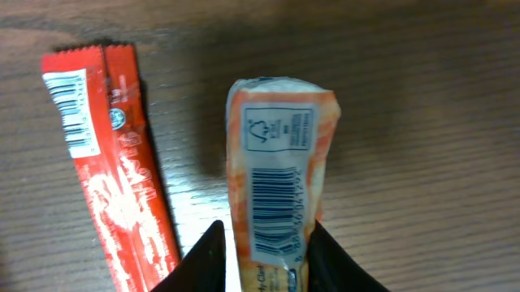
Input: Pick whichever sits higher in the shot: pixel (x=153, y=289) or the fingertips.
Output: The fingertips
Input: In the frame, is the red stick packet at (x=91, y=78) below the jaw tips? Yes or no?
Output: No
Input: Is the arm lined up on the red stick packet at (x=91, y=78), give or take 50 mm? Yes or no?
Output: No
